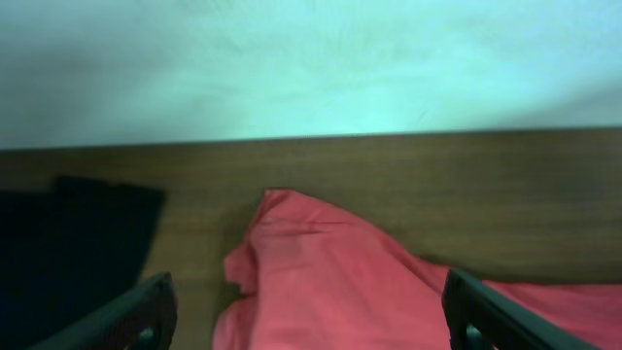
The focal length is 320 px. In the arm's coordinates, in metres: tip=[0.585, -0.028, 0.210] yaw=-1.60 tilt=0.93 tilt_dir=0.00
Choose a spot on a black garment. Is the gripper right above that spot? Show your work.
Black garment: pixel (79, 228)
Spot straight below the gripper: (317, 318)
Offset right in the image: about -0.242 m
Offset up in the image: about 0.081 m
Image right, in the arm's axes = (cos(yaw), sin(yaw)) = (cos(-1.60), sin(-1.60)) = (-0.029, -1.000)
Image up, in the arm's axes = (-sin(yaw), cos(yaw)) = (1.000, -0.029)
Move = offset right * image right + offset up * image up = -0.242 * (-0.029, -1.000) + 0.081 * (1.000, -0.029) = (0.088, 0.240) m
Goal = tip + move = (0.585, -0.028) + (0.088, 0.240) = (0.673, 0.212) m
Length of the move = sqrt(0.088^2 + 0.240^2) = 0.256 m
Lined up (within 0.02 m)? 0.256 >= 0.02, so no
